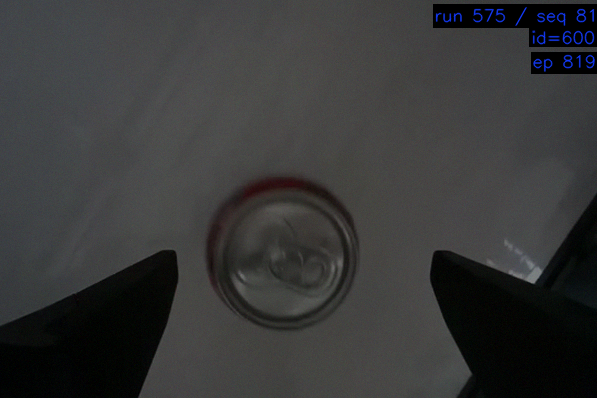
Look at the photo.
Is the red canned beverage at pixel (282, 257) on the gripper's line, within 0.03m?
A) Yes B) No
B
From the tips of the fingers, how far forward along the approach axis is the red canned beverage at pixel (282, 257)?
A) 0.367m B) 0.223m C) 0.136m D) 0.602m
C
